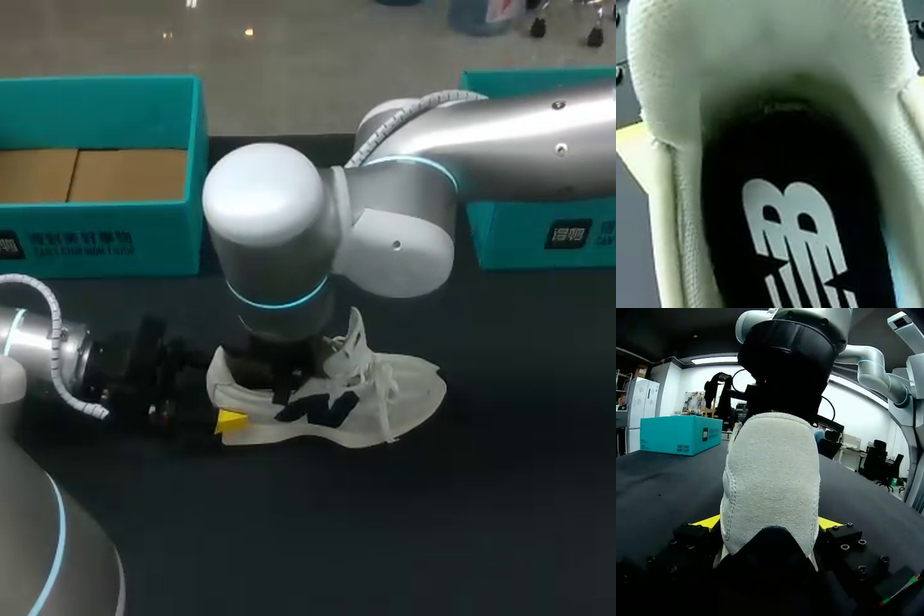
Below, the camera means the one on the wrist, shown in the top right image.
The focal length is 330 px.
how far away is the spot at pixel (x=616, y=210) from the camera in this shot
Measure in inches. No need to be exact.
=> 6
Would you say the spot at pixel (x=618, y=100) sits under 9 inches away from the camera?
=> Yes
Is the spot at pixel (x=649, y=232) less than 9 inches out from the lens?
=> Yes
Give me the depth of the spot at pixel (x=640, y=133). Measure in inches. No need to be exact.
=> 4
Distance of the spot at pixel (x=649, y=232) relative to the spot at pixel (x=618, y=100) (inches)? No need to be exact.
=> 3
